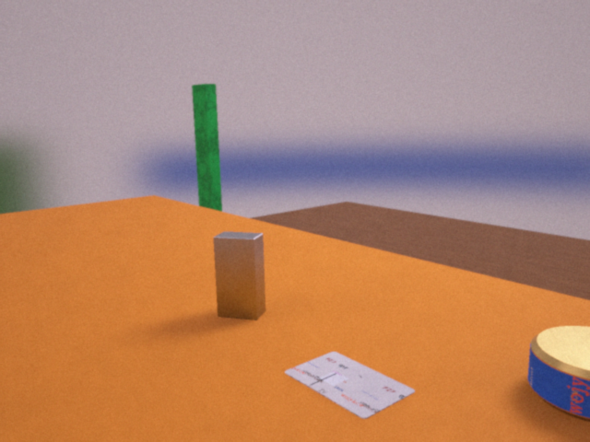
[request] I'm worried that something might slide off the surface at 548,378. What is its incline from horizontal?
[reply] 90°
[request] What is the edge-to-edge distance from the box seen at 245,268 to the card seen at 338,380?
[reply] 99 mm
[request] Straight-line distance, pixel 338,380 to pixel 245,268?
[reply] 156 mm
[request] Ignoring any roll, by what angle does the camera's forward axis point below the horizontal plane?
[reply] 12°
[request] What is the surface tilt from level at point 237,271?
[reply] 90°
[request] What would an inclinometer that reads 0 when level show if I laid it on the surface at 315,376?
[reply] 0°
